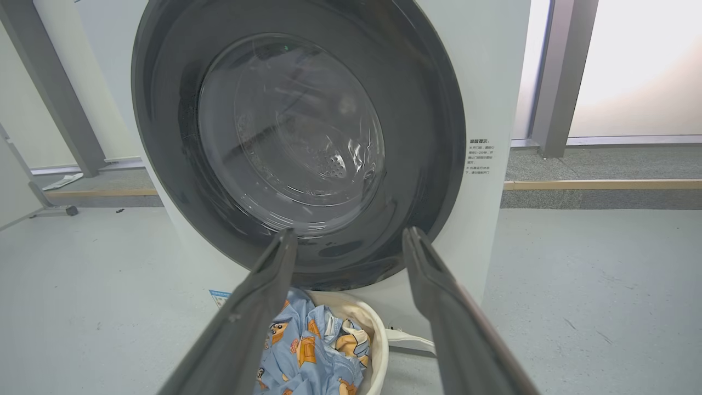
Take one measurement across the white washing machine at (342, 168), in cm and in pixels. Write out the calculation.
Physical size ≈ 54.5 cm
Edges: (147, 168), (505, 168)
Apparent size = 505 − 147 = 358 px
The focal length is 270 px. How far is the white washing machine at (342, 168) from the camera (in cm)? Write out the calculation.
Depth = focal length × physical size ÷ apparent size = 270 × 54.5 ÷ 358 = 41.1 cm
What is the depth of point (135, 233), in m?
1.21
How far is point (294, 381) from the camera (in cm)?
34.5
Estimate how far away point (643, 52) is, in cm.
97.0
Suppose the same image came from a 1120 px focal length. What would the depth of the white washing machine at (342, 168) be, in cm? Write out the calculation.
Depth = focal length × physical size ÷ apparent size = 1120 × 54.5 ÷ 358 = 170.5 cm
